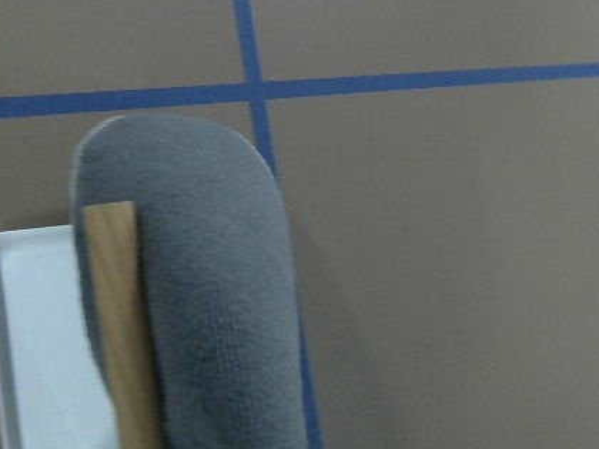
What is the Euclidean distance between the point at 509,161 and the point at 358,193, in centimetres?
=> 12.0 cm
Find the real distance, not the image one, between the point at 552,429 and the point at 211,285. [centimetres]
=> 37.9 cm
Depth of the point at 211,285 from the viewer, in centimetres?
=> 14.3 cm
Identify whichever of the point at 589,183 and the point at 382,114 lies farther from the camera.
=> The point at 589,183
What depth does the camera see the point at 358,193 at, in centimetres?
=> 39.7 cm
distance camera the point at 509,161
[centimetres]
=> 45.2 cm
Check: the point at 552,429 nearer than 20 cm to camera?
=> No
